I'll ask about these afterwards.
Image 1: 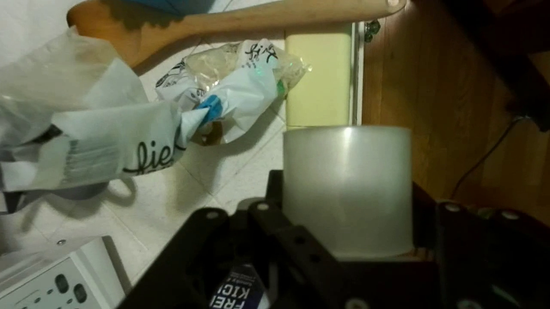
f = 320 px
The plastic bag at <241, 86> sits 9.0 in from the camera.
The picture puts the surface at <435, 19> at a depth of 39.6 in.
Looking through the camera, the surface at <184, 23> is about 10.8 in away.
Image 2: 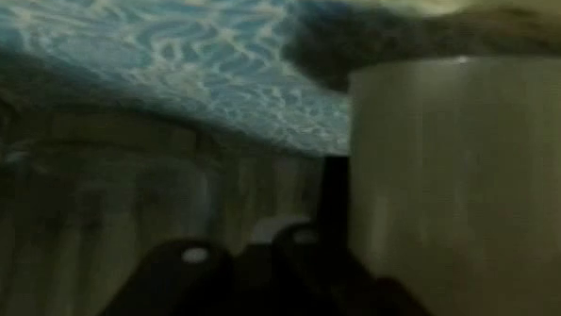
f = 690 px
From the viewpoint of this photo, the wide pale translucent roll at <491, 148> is 4.4 in away.
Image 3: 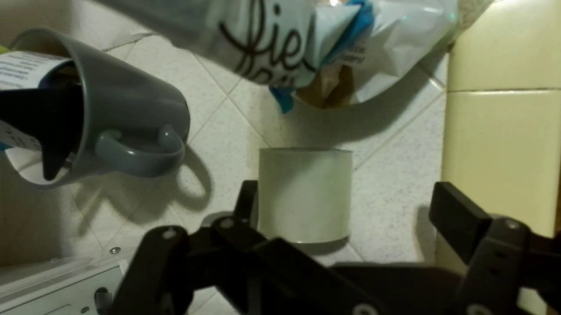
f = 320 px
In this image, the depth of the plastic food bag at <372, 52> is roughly 5.9 in.
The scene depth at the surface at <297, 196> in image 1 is 5.1 in.
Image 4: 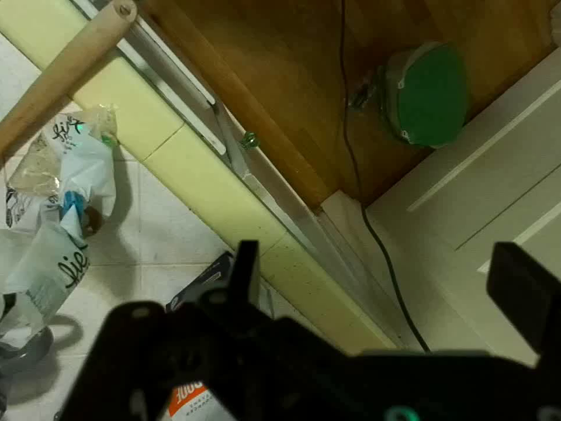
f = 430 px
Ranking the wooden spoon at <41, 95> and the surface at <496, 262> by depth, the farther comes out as the wooden spoon at <41, 95>.
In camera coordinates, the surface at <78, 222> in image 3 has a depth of 14.0 in.
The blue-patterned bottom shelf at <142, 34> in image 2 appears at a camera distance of 5.6 in.
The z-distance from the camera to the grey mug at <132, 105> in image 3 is 8.3 in.
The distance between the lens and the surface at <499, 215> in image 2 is 4.4 in.
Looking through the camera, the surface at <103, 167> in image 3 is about 8.2 in away.
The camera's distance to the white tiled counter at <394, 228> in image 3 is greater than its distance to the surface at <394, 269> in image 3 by 4.4 in.
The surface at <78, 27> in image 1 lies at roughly 11.9 in from the camera.
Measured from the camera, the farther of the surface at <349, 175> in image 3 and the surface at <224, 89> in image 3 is the surface at <224, 89> in image 3.
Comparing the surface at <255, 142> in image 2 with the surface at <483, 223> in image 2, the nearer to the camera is the surface at <483, 223> in image 2.
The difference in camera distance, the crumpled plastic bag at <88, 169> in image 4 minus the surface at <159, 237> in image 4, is -4.0 in.
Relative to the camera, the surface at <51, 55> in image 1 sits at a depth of 5.9 in.
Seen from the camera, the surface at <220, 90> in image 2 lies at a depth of 7.1 in.
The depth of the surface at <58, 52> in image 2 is 6.2 in.
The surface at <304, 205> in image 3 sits 7.3 in from the camera.
